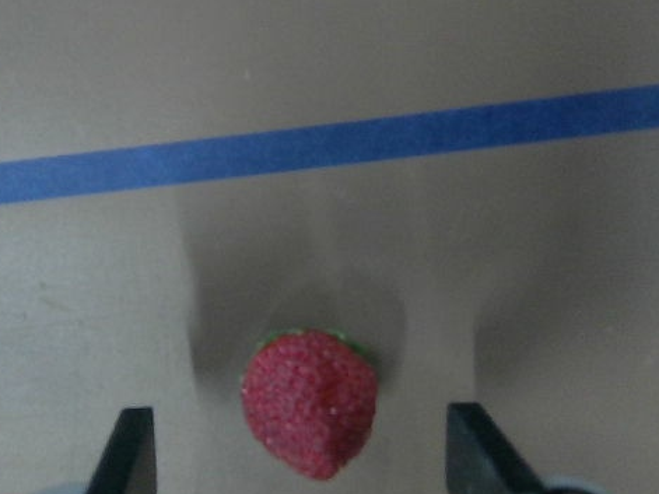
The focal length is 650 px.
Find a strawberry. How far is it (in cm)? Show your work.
Pixel: (308, 384)
Edges: (254, 355), (366, 439)
Size in pixels = sqrt((366 - 254)^2 + (439 - 355)^2) = 140 px
Actual size: about 3.1 cm
Depth = focal length * actual size / size in pixels = 650 * 3.1 / 140 = 14.4 cm
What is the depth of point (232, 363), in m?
0.165
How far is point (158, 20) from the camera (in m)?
0.145
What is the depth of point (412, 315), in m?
0.161
